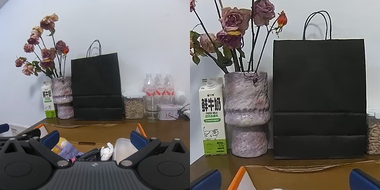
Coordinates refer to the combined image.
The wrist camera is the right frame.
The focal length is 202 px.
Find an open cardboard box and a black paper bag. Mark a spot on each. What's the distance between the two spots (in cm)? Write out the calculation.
Open cardboard box: pixel (314, 169), depth: about 31.3 cm
Black paper bag: pixel (319, 99), depth: about 51.9 cm
Difference across the image: about 13.9 cm
Depth difference = 51.9 - 31.3 = 20.6 cm
Straight-line distance = sqrt(difference across the image^2 + depth difference^2) = sqrt(13.9^2 + 20.6^2) = 24.9 cm
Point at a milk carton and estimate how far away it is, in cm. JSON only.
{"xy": [213, 121], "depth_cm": 56.5}
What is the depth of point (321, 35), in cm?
59.3
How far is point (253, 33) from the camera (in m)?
0.466
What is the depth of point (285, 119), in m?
0.533
